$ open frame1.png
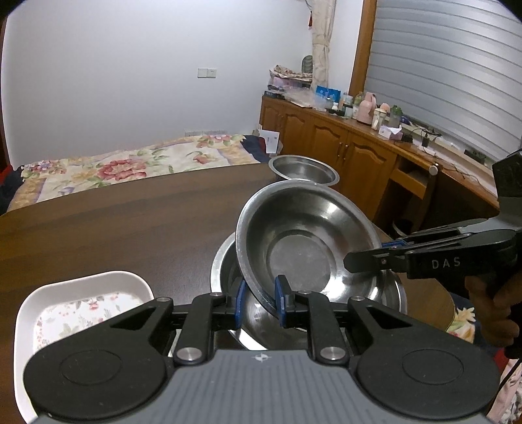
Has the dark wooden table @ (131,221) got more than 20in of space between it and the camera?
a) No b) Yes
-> a
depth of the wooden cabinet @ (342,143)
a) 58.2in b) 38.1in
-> a
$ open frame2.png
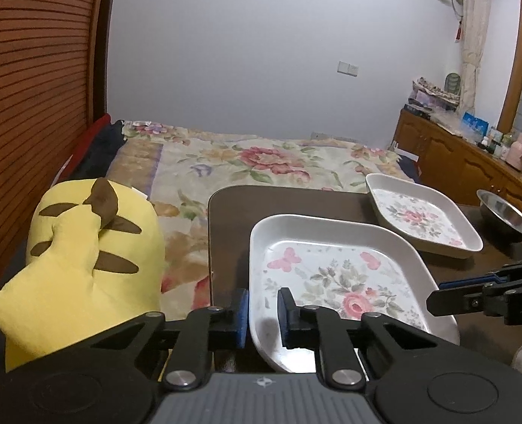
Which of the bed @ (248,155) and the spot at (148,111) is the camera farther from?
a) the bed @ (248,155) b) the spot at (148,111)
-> b
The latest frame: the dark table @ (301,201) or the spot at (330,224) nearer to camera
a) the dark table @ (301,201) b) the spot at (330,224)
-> b
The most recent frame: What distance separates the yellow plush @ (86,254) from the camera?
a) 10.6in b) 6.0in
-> a
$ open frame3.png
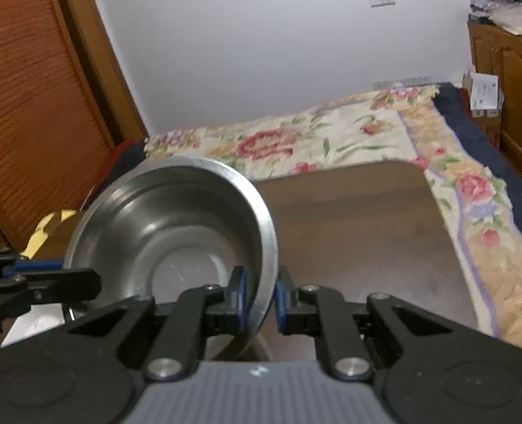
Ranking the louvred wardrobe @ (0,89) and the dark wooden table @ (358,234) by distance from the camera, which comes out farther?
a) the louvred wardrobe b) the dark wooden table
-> a
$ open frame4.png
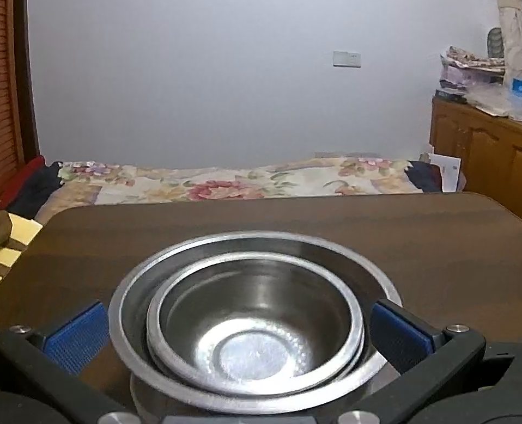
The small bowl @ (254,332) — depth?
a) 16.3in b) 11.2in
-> b
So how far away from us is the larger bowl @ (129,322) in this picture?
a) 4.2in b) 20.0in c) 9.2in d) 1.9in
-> c
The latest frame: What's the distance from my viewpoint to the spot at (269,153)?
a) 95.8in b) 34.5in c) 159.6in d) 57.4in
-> a
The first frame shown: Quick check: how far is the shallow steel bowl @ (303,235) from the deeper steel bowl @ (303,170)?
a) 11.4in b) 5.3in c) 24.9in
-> a
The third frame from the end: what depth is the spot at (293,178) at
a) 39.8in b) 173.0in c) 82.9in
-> a
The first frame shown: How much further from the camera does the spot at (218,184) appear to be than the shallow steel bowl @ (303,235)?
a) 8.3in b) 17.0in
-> a
